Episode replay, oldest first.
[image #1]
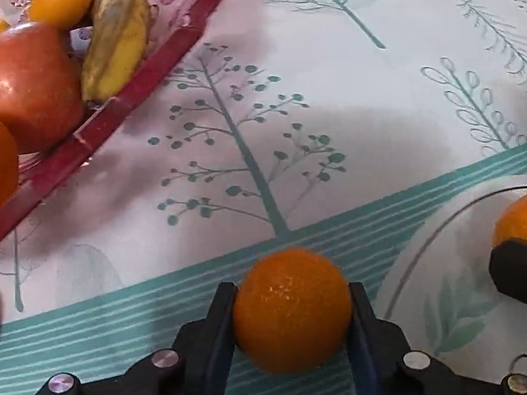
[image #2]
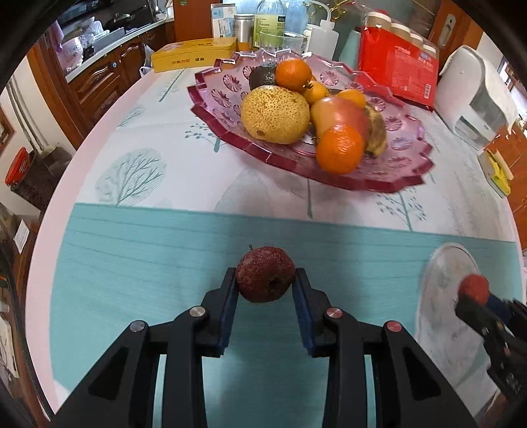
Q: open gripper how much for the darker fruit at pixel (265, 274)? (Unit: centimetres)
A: 3.3 cm
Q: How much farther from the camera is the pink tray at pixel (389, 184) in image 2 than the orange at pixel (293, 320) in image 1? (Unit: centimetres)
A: 2.7 cm
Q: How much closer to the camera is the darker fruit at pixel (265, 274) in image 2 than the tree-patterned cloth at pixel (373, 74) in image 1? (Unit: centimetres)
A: 8.0 cm
